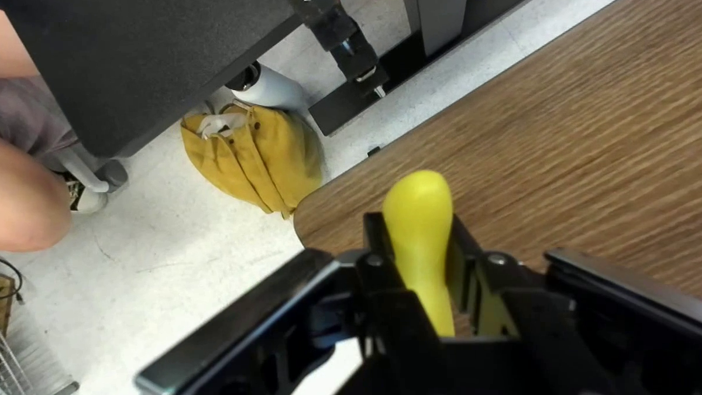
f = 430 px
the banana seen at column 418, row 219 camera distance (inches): 6.1
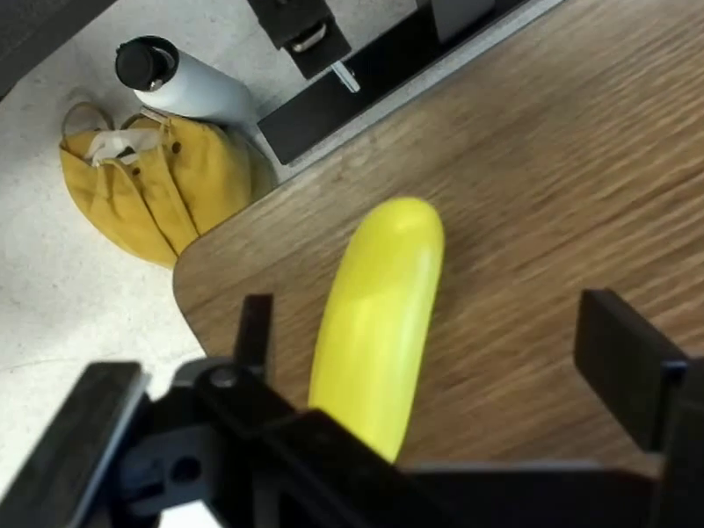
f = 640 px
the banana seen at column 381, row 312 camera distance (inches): 6.4
